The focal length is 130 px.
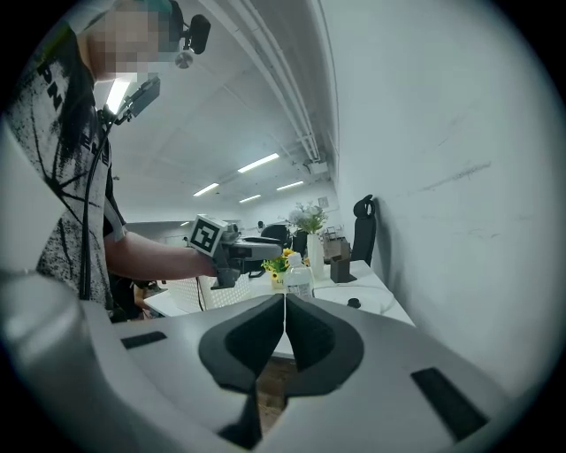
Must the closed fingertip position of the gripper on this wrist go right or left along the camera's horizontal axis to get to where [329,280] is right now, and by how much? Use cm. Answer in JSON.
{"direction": "right", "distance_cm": 20.8}

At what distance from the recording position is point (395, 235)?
2.160 ft

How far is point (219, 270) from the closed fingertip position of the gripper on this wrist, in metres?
0.207

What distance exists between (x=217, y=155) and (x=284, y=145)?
2119mm

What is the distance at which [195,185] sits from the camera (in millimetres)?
4915

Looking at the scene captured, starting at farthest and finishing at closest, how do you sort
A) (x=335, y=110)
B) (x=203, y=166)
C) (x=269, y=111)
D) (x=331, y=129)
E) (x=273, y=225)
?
(x=203, y=166)
(x=269, y=111)
(x=331, y=129)
(x=335, y=110)
(x=273, y=225)

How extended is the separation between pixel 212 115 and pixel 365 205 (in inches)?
132.12

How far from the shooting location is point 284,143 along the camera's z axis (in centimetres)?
371.1

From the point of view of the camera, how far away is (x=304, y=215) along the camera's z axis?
1.875ft

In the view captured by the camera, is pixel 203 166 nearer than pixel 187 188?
Yes

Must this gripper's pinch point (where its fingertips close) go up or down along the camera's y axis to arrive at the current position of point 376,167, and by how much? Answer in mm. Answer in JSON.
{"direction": "up", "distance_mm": 452}

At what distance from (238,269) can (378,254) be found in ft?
4.180

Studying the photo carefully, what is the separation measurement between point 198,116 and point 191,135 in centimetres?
65.0

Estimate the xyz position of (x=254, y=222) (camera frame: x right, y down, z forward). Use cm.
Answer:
(-141.1, -27.8, 615.1)

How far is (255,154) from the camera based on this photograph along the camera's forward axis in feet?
13.251

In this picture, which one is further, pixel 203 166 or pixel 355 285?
pixel 203 166

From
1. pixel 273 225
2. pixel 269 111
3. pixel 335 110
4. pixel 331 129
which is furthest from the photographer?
pixel 269 111

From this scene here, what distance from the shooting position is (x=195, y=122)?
85.07 inches

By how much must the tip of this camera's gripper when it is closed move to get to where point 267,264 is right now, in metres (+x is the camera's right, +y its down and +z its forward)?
(-0.071, 0.117, 0.499)

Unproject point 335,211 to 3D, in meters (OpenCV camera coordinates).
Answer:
(2.336, -0.756, 5.848)

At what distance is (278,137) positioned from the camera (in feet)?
11.106

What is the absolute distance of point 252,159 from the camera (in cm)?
430.5

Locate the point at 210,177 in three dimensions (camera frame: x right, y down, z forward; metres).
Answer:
(-2.915, -2.029, 4.727)

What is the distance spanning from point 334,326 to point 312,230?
23.08 inches

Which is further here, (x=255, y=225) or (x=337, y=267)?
(x=255, y=225)

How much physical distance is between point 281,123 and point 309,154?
106.1cm

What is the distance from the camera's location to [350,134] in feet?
3.403
